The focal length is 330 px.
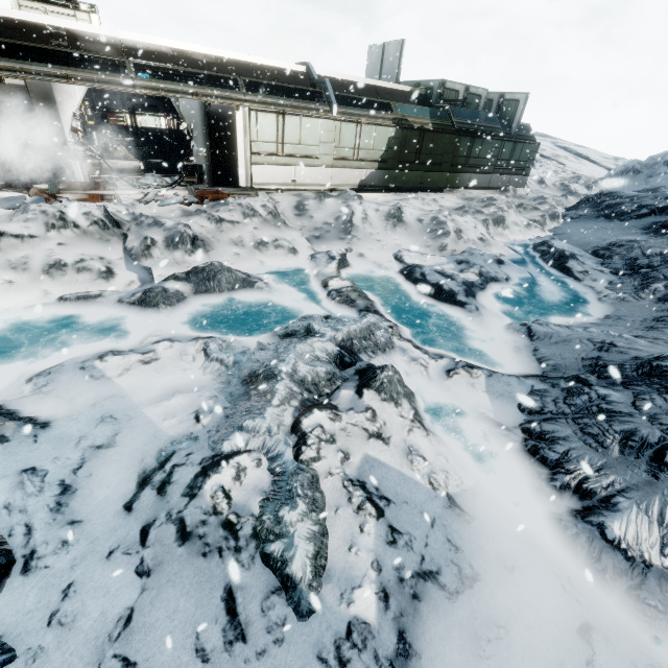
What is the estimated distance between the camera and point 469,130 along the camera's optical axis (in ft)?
58.3

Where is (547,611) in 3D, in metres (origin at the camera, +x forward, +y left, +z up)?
(3.22, -2.06, -2.67)

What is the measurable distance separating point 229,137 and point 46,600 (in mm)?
13578

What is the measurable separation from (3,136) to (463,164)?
19.0 meters

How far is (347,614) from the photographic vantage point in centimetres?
284

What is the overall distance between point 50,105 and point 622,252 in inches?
781

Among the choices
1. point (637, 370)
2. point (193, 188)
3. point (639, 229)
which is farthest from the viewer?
point (639, 229)

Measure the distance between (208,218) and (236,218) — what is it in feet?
2.93

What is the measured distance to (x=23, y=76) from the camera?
937cm

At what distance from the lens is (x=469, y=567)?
3398 mm

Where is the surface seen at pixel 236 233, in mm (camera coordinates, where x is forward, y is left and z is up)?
(9984, 2917, 3011)

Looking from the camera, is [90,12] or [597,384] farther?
[90,12]

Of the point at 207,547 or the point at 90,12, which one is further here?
the point at 90,12

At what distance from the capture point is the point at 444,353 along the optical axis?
22.1 ft

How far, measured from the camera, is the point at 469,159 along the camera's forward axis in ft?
59.9

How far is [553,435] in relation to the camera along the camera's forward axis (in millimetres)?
4770

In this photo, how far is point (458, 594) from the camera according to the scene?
3.18 metres

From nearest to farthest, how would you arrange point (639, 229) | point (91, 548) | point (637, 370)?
point (91, 548) → point (637, 370) → point (639, 229)

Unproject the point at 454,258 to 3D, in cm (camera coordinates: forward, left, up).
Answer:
(1130, -408, 256)

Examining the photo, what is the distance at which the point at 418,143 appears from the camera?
16.2m

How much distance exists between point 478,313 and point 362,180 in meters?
10.3

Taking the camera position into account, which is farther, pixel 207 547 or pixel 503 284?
pixel 503 284

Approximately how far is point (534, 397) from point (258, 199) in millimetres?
11179
